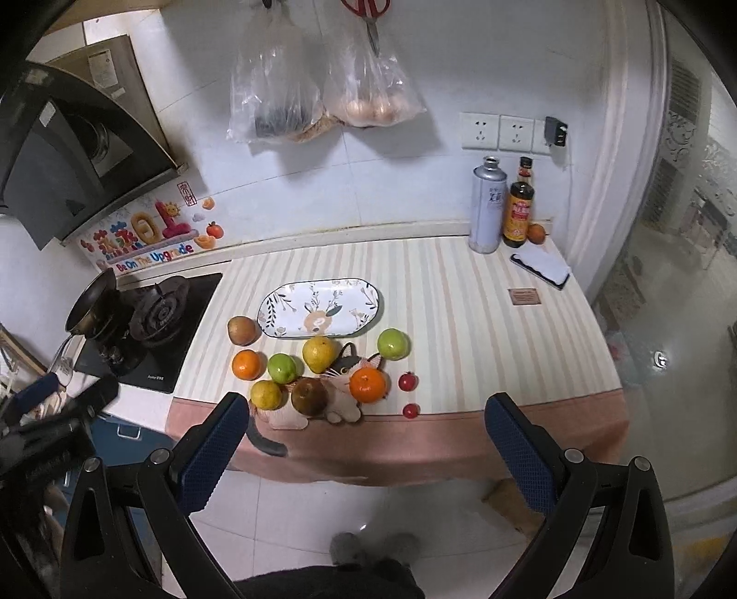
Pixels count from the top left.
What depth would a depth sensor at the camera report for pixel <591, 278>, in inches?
~24.6 inches
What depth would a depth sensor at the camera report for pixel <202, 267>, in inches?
~33.3 inches
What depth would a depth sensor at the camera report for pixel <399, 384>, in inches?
~19.1 inches
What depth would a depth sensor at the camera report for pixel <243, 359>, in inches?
~20.7 inches
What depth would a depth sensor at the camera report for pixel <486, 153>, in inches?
~21.5 inches
